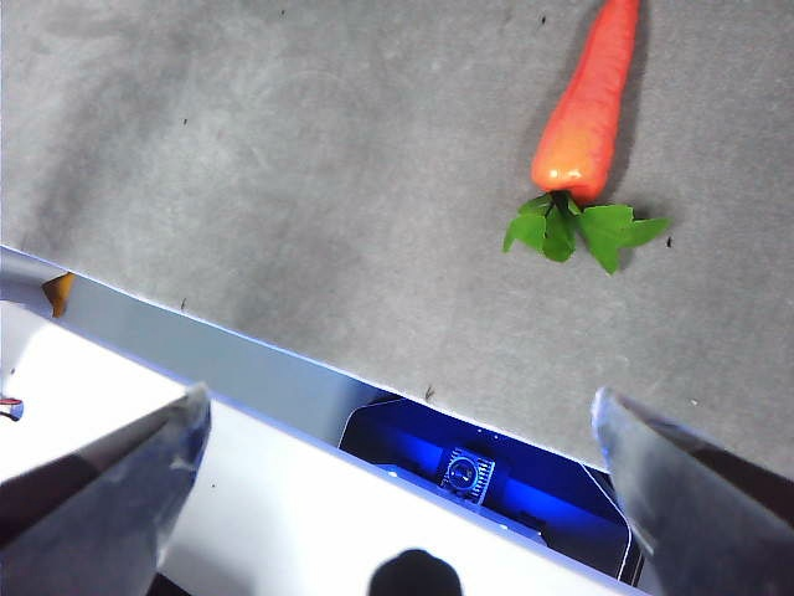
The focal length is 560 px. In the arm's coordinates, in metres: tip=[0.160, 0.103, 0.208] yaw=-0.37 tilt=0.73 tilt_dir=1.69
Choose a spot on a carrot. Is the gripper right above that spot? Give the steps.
Carrot: pixel (588, 101)
Going straight down, the gripper lands at: (542, 428)
Error right in the picture ≈ 0.040 m
Error up in the picture ≈ 0.174 m
Picture right, in the arm's axes = (cos(yaw), sin(yaw)) = (cos(-0.37), sin(-0.37)) = (0.932, -0.362)
Picture up, in the arm's axes = (-sin(yaw), cos(yaw)) = (0.362, 0.932)
Move = error right × picture right + error up × picture up = 0.040 × (0.932, -0.362) + 0.174 × (0.362, 0.932) = (0.100, 0.148) m
Goal = tip + move = (0.160, 0.103) + (0.100, 0.148) = (0.260, 0.251) m
Distance to move = √(0.100² + 0.148²) = 0.179 m
Lined up (within 0.02 m)? 0.179 ≥ 0.02, so no
